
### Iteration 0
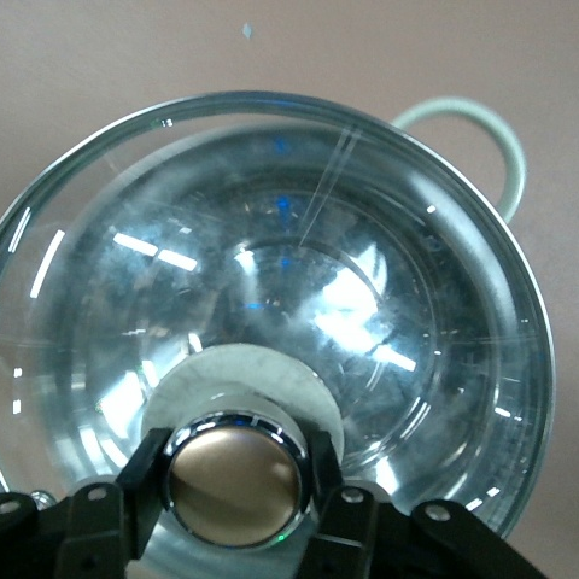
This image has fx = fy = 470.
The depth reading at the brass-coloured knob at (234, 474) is 13.3 cm.

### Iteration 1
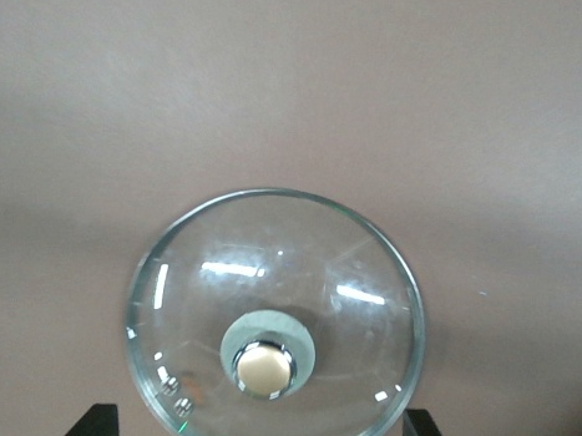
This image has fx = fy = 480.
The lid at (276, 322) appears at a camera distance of 35.4 cm.

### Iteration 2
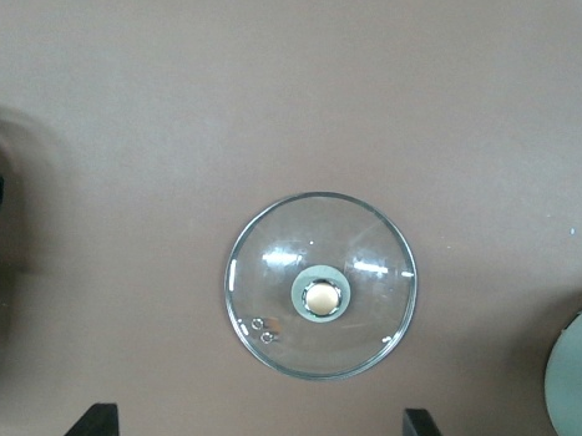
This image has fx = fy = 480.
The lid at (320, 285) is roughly 23.8 cm across.
